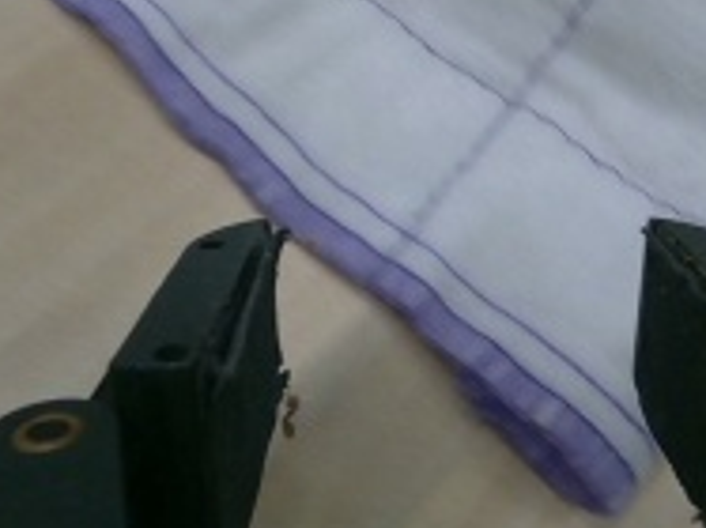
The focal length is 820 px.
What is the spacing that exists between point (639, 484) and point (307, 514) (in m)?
0.05

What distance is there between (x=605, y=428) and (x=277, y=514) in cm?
5.6

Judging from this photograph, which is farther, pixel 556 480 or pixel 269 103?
pixel 269 103

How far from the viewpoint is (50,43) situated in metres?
0.16

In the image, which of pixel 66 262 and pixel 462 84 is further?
pixel 462 84

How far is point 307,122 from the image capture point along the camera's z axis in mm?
155

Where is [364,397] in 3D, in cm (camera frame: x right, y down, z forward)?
(0.2, 2.2, 13.5)

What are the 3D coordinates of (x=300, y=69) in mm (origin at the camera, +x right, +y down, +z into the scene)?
(-10, -38, 160)

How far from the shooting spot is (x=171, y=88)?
155 mm

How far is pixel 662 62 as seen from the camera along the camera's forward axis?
0.17m

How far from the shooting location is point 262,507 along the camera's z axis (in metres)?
0.13

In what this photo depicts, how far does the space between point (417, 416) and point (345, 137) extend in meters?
0.05

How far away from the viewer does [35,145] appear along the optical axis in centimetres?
14.8

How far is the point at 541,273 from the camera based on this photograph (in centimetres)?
14.7

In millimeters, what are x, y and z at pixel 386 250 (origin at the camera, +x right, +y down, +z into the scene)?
(6, -2, 146)

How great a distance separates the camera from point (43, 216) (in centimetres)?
14.3

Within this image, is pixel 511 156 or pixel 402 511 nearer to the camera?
pixel 402 511

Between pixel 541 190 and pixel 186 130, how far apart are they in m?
0.07

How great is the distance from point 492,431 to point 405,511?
19 millimetres

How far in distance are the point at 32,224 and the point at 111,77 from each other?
0.03m

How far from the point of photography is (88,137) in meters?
0.15
